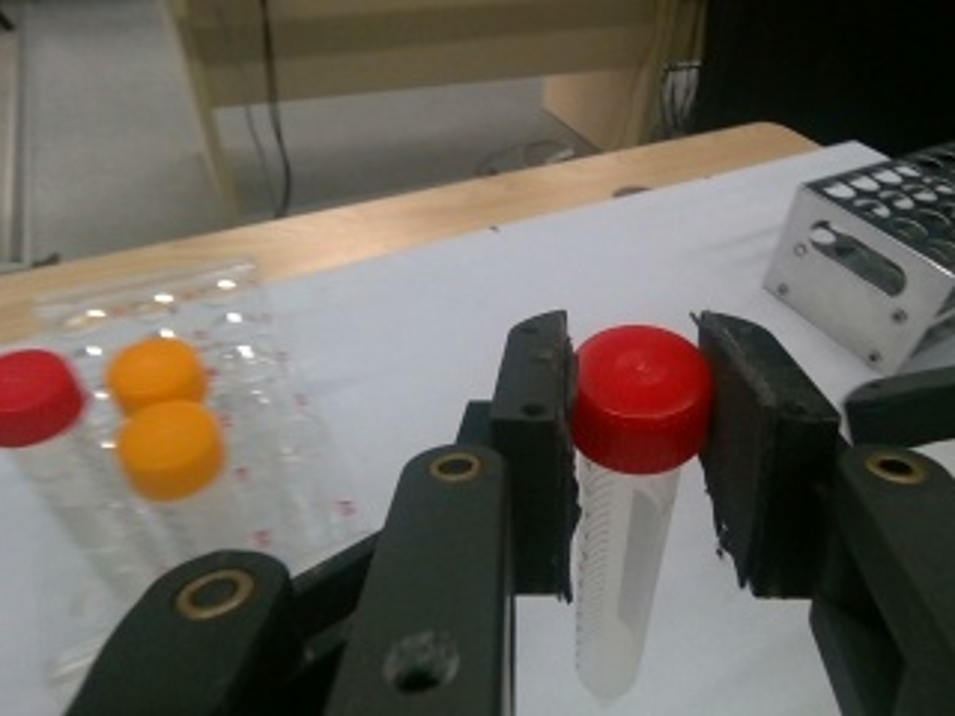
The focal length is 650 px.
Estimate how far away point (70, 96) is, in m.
2.066
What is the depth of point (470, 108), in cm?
229.6
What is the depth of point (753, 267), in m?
0.442
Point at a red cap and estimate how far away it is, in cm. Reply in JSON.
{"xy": [643, 383], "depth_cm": 9.9}
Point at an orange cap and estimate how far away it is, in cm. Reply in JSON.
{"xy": [168, 437], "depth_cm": 14.0}
